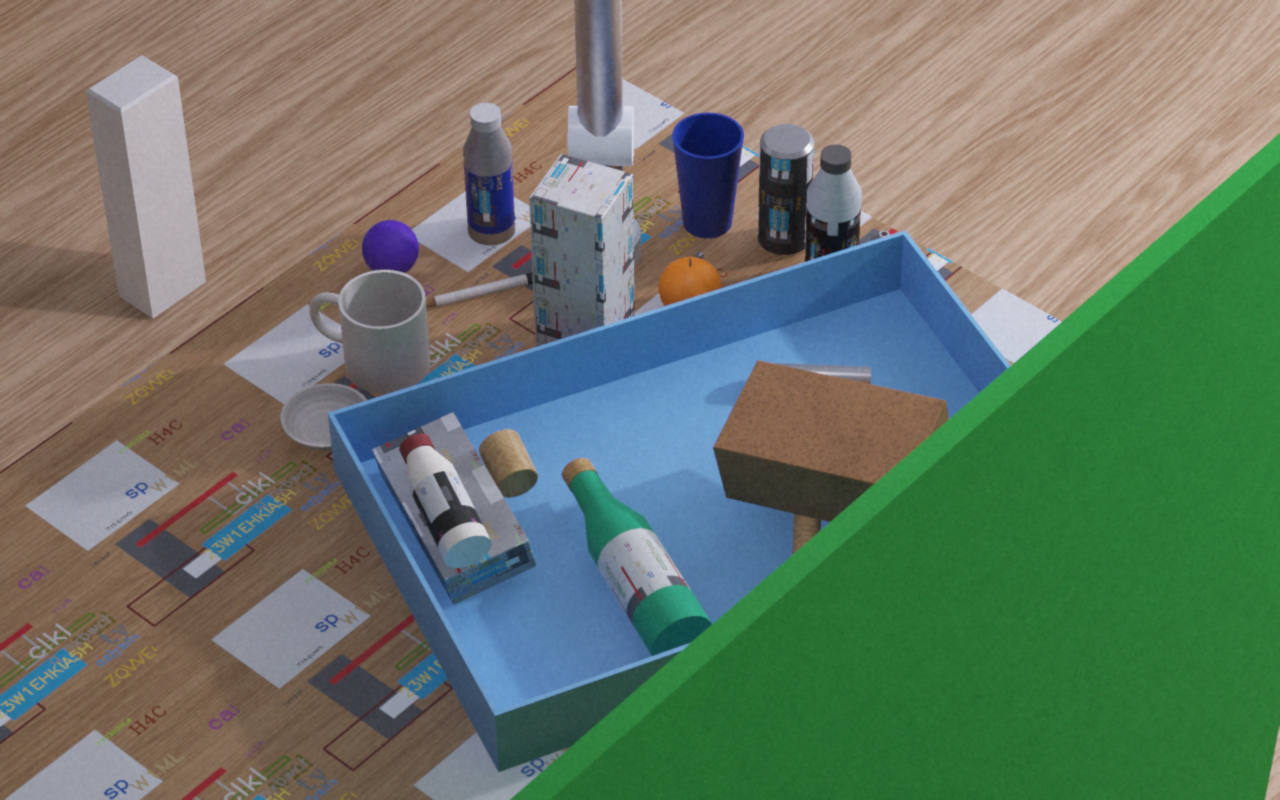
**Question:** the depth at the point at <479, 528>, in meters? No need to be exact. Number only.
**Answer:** 2.9

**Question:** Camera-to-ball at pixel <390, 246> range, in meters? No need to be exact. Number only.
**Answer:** 3.2

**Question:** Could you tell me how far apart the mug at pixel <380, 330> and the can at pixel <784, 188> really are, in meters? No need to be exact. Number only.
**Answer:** 0.4

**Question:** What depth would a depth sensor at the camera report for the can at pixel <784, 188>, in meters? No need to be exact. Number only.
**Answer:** 3.2

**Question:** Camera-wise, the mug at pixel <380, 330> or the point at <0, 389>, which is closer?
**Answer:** mug at pixel <380, 330>

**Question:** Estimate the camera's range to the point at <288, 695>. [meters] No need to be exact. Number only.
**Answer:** 2.9

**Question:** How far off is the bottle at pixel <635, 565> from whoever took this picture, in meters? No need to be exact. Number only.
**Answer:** 2.9

